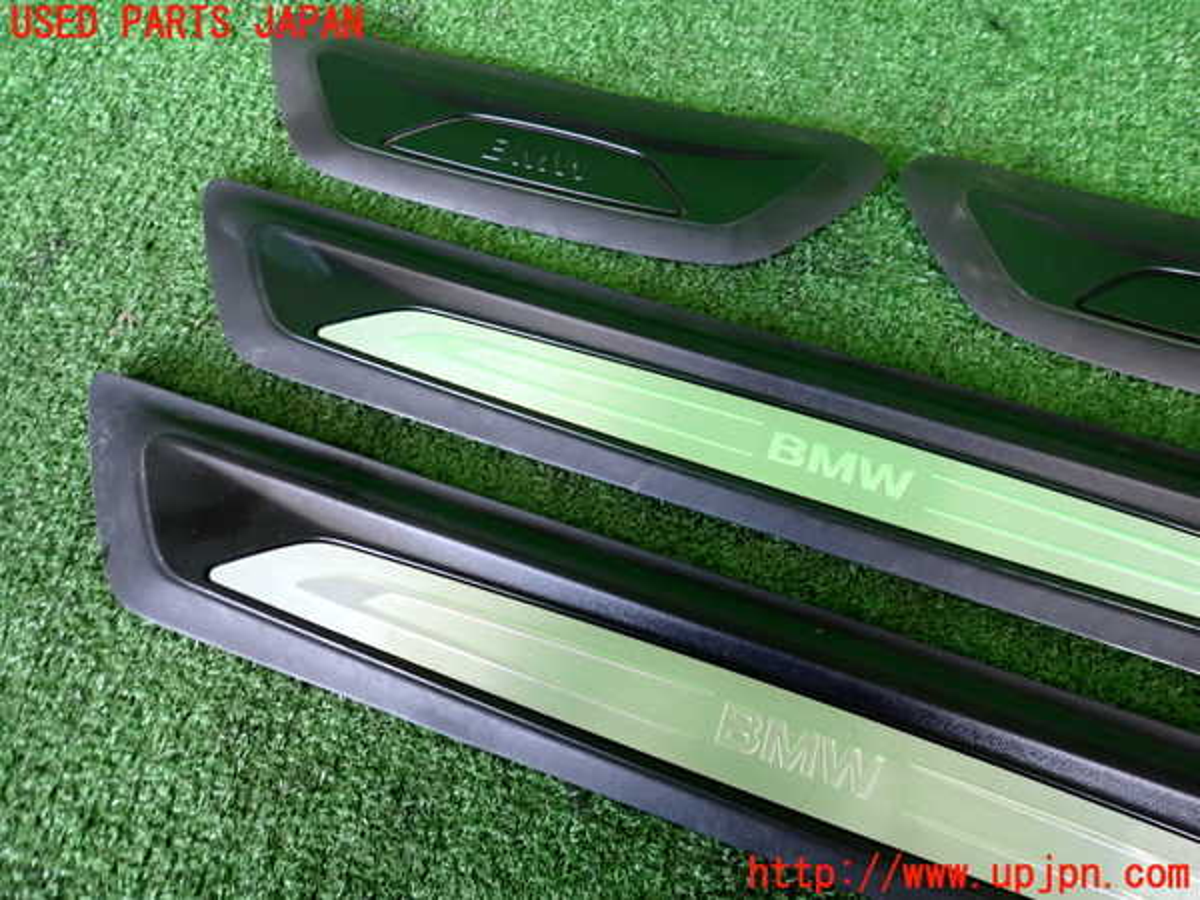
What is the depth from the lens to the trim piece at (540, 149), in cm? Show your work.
Opposite edges: (273, 77), (868, 195)
Actual size across the view ≈ 35.7 cm
Size in the image = sqrt((868 - 273)^2 + (195 - 77)^2) = 607 px
Focal length ≈ 870 px
Depth = focal length * actual size / size in the image = 870 * 35.7 / 607 = 51.2 cm
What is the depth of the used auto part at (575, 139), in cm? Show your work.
Opposite edges: (271, 62), (879, 182)
Actual size across the view ≈ 36.5 cm
Size in the image = sqrt((879 - 271)^2 + (182 - 62)^2) = 620 px
Depth = focal length * actual size / size in the image = 870 * 36.5 / 620 = 51.2 cm
